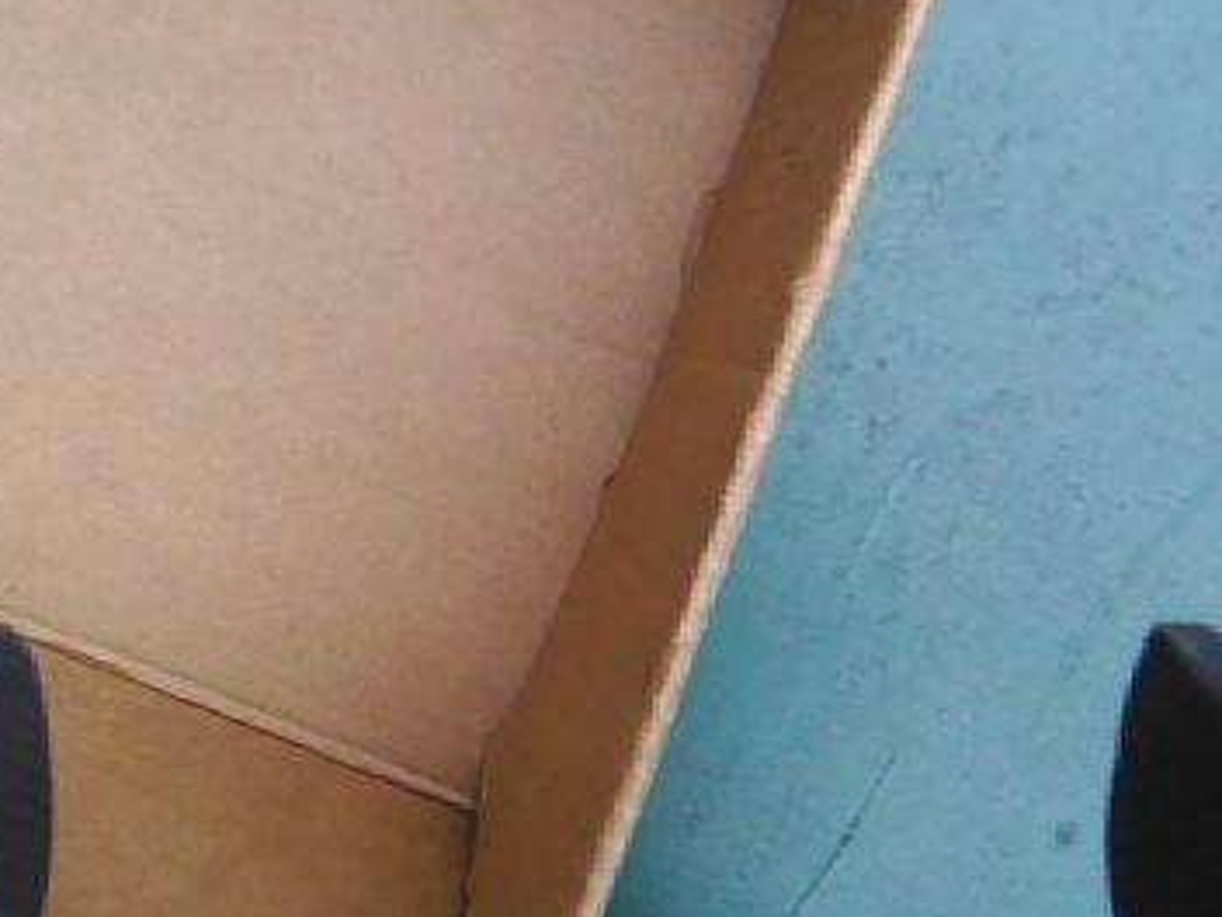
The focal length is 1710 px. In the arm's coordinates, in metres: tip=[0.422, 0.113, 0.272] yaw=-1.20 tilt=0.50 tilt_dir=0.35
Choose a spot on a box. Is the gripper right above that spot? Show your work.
Box: at (178, 81)
Going straight down, the gripper lands at: (545, 623)
Gap right in the image ~ -0.070 m
Gap up in the image ~ 0.096 m
Image right, in the arm's axes = (cos(yaw), sin(yaw)) = (cos(-1.20), sin(-1.20)) = (0.362, -0.932)
Image up, in the arm's axes = (-sin(yaw), cos(yaw)) = (0.932, 0.362)
Move = gap right * image right + gap up * image up = -0.070 * (0.362, -0.932) + 0.096 * (0.932, 0.362) = (0.064, 0.100) m
Target = tip + move = (0.422, 0.113) + (0.064, 0.100) = (0.486, 0.213) m
Length of the move = sqrt(0.064**2 + 0.100**2) = 0.119 m
Lined up (within 0.02 m)? 0.119 >= 0.02, so no
